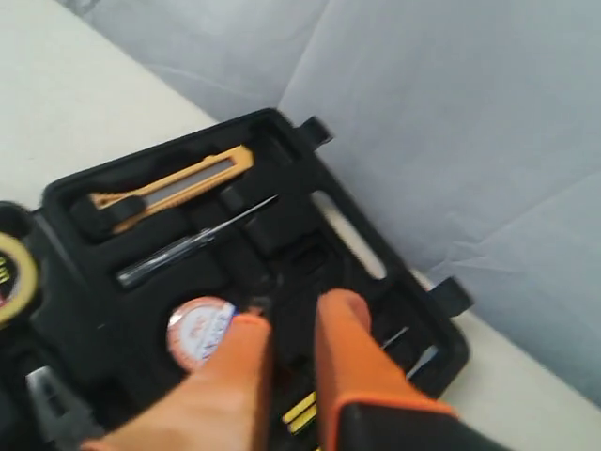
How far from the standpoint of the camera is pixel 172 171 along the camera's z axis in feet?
1.233

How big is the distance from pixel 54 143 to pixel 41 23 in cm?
13.9

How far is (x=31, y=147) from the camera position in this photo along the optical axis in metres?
0.359

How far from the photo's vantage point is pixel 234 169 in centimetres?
39.7

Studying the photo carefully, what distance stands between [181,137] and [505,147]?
0.902 ft

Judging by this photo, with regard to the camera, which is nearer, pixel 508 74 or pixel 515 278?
pixel 508 74

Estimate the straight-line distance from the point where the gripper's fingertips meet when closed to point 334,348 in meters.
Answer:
0.031

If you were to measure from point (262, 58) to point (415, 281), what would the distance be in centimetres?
27.3

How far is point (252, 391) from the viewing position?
75 mm

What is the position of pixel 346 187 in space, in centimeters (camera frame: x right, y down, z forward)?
(5.3, -2.2, 52.4)

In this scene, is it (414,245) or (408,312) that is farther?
(414,245)

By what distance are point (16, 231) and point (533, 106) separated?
37.5 cm

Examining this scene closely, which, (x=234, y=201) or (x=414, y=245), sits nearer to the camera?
(x=234, y=201)

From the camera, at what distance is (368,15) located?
390mm

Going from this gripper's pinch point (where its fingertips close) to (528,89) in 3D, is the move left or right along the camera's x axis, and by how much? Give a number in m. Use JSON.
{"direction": "right", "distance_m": 0.174}

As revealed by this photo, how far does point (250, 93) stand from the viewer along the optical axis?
0.522 metres

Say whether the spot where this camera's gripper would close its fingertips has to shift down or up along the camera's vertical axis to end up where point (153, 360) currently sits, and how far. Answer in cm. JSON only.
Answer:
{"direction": "down", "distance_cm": 6.4}

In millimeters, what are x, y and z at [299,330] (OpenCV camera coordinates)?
(0, 92, 344)

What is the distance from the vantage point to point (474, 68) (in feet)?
1.204

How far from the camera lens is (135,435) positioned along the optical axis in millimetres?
61

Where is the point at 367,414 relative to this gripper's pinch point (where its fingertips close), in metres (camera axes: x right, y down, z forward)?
(0.011, -0.001, -0.052)

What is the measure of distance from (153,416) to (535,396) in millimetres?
457

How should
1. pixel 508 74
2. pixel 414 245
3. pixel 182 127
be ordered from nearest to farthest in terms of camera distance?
1. pixel 508 74
2. pixel 182 127
3. pixel 414 245

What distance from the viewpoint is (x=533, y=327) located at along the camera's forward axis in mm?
510

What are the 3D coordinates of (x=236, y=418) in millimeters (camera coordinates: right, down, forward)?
(-9, 30, 66)

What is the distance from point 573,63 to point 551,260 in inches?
7.81

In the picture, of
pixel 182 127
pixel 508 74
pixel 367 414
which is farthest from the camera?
pixel 182 127
